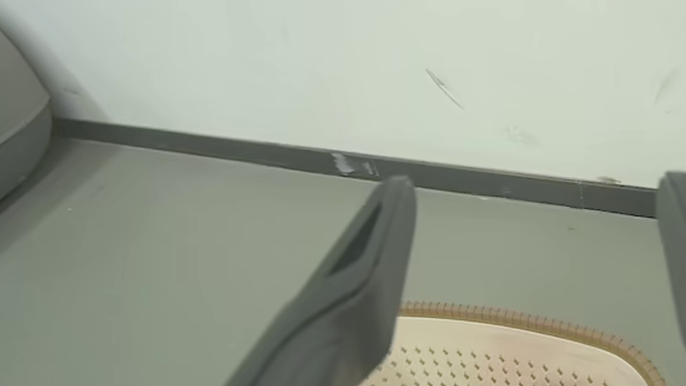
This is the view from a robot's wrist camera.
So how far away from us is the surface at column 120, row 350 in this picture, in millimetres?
800 mm.
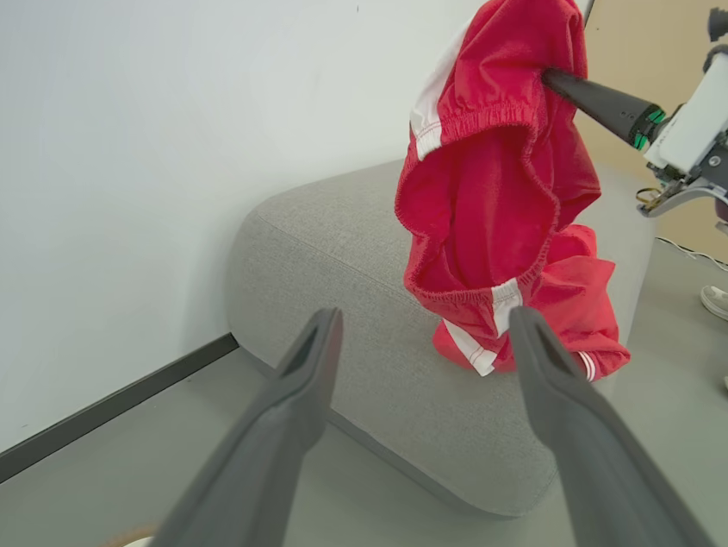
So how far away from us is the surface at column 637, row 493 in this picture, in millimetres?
52 mm.
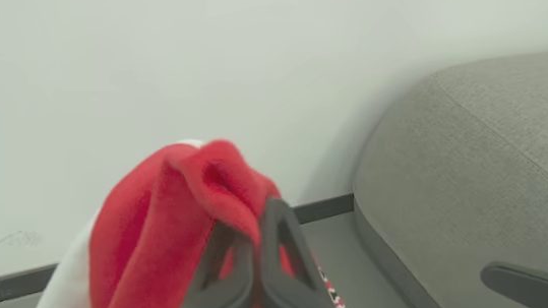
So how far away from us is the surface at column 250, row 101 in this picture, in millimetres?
604 mm.
